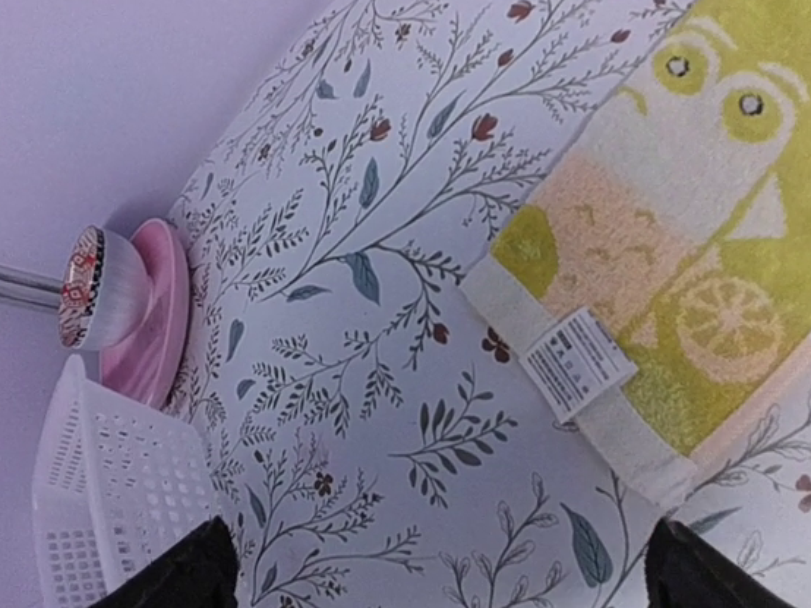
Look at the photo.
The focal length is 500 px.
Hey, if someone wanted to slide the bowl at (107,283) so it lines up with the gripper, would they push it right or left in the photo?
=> right
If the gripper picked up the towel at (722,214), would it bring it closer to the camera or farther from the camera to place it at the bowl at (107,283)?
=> farther
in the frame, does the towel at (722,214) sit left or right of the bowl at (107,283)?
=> right
